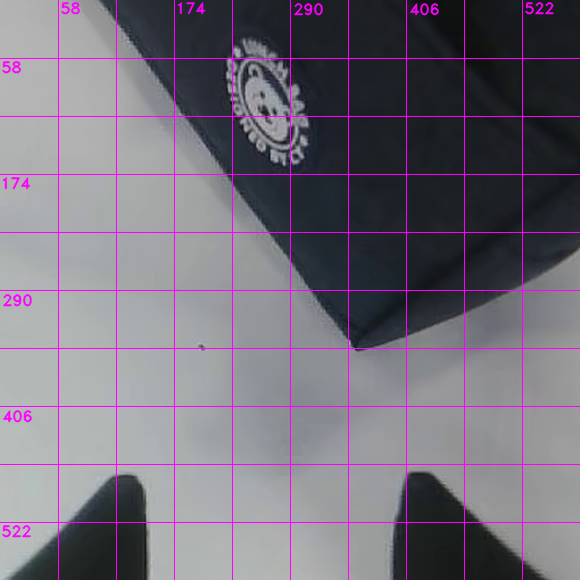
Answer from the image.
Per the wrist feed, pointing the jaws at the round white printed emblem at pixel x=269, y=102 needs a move up.
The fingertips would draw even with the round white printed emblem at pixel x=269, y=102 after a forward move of 9.9 cm.
